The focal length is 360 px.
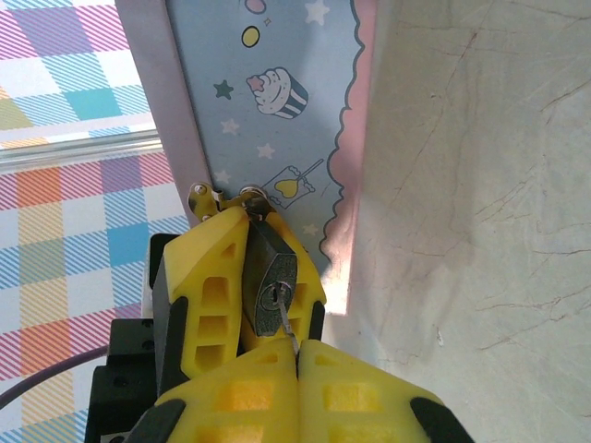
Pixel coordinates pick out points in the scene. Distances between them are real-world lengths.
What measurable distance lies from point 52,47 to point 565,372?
77.0cm

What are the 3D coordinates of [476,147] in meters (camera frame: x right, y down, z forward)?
(0.080, -0.033, 0.157)

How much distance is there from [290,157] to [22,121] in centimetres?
83.5

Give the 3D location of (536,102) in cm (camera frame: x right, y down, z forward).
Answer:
(8.6, -4.2, 12.6)

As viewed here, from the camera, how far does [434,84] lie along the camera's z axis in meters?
0.175

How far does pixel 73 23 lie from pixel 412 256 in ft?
2.112

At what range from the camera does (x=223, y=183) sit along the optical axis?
5.53 inches

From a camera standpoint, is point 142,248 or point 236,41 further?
point 142,248

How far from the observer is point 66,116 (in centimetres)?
75.1

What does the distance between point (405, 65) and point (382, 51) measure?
26 millimetres

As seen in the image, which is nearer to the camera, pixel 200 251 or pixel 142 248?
pixel 200 251

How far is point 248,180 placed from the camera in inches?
5.41

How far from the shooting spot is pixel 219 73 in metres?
0.112

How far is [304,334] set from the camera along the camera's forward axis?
13.9 cm

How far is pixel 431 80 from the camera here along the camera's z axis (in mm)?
177

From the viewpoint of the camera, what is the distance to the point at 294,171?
133 millimetres

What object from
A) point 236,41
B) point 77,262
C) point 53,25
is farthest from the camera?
point 77,262

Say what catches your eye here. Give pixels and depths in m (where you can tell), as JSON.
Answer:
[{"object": "tin", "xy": [277, 102], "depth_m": 0.118}, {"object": "key", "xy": [287, 333]}, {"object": "padlock", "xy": [273, 292], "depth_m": 0.118}]
